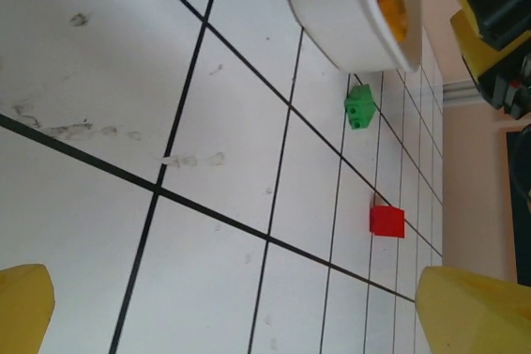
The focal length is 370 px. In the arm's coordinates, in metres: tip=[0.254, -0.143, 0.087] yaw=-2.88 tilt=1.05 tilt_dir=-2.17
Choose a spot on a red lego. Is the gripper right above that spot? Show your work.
Red lego: pixel (386, 220)
Where the gripper would land: (70, 256)
Offset right in the image ≈ 0.340 m
Offset up in the image ≈ 0.001 m
Image right, in the arm's axes = (cos(yaw), sin(yaw)) = (cos(-2.88), sin(-2.88)) = (-0.966, -0.259)
Image up, in the arm's axes = (-sin(yaw), cos(yaw)) = (0.259, -0.966)
Move = offset right · image right + offset up · image up = 0.340 · (-0.966, -0.259) + 0.001 · (0.259, -0.966) = (-0.328, -0.089) m
New position = tip + move = (0.254, -0.143) + (-0.328, -0.089) = (-0.074, -0.232) m
Length of the move = √((-0.328)² + (-0.089)²) = 0.340 m
Lined up (within 0.02 m)? 0.340 ≥ 0.02, so no
